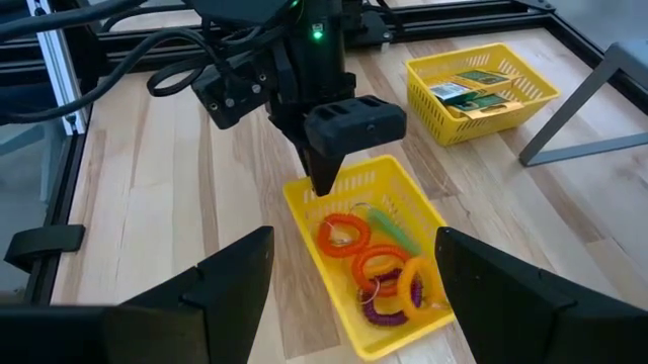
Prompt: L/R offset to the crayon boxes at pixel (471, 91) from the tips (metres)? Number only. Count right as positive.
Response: 0.157

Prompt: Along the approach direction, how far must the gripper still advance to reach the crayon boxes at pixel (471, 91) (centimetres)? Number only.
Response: 29.5

